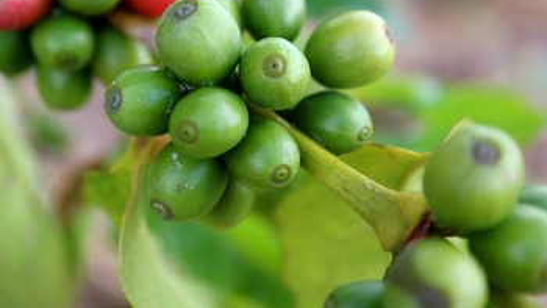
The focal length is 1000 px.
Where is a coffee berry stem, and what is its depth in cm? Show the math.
Position in the image: (358, 189)
Opposite edges: (246, 100), (411, 232)
Apparent size = √((411 − 246)² + (232 − 100)²) = 211 px
Physical size ≈ 3.1 cm
Depth = focal length × physical size / apparent size = 1000 × 3.1 / 211 = 14.7 cm
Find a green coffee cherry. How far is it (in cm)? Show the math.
Position in the image: (474, 179)
Opposite edges: (447, 225), (500, 130)
Apparent size = √((500 − 447)² + (225 − 130)²) = 109 px
Physical size ≈ 1.5 cm
Depth = focal length × physical size / apparent size = 1000 × 1.5 / 109 = 13.8 cm
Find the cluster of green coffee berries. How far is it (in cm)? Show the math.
Position in the image: (239, 78)
Opposite edges: (149, 172), (371, 13)
Apparent size = √((371 − 149)² + (172 − 13)²) = 273 px
Physical size ≈ 4.2 cm
Depth = focal length × physical size / apparent size = 1000 × 4.2 / 273 = 15.4 cm
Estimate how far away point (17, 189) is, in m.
0.220
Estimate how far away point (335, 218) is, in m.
0.178
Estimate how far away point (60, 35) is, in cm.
17.9
